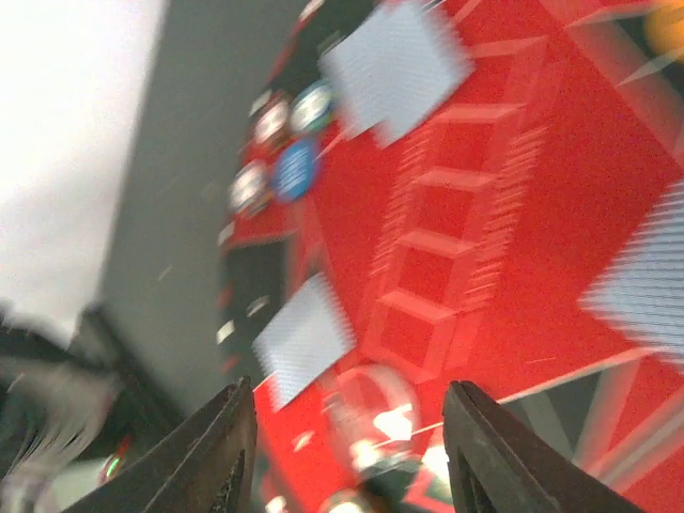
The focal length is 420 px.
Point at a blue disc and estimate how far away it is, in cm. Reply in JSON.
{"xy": [297, 162], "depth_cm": 33.2}
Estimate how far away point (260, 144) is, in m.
0.378
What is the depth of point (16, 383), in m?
0.204
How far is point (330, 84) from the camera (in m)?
0.317
